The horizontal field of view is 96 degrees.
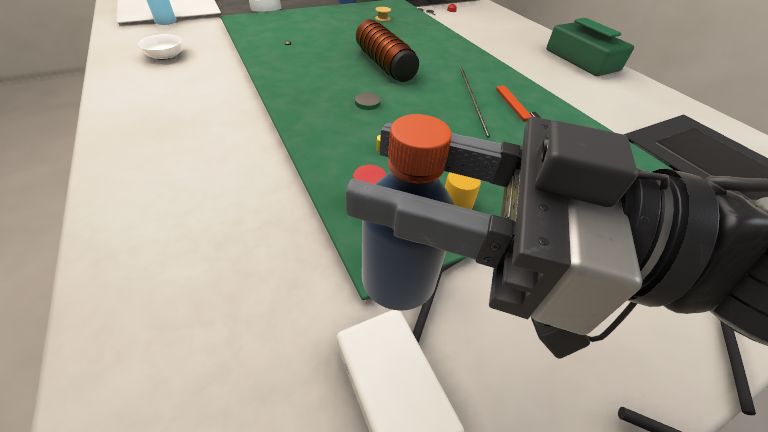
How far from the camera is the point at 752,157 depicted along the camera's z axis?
0.779m

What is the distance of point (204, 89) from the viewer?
87.8 centimetres

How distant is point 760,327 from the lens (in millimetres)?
157

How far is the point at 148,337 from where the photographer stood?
0.446m

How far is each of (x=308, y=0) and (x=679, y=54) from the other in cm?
213.6

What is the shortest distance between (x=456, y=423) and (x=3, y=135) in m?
2.712

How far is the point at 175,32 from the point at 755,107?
2704 millimetres

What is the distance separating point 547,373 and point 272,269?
407 mm

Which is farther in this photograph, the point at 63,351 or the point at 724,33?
the point at 724,33

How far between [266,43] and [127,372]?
3.142ft

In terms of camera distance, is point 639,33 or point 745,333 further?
point 639,33

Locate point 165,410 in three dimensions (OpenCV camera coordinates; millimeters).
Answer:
(-248, 221, 392)

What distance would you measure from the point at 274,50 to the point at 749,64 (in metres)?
2.348

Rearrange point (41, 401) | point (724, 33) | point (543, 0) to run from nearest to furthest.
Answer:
point (41, 401), point (724, 33), point (543, 0)

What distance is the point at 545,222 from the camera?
15.0cm

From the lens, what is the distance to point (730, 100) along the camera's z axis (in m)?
1.880

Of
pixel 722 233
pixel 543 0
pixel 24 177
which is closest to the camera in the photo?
pixel 722 233

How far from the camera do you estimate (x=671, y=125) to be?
0.856m

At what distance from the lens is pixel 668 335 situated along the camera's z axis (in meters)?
0.486

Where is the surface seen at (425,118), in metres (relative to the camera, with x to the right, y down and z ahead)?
(0.022, -0.053, 0.186)

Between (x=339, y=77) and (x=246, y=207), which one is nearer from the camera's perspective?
(x=246, y=207)

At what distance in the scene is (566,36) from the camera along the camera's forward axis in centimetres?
108.8

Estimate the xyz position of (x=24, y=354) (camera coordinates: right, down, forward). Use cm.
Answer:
(-117.1, 45.1, 112.2)
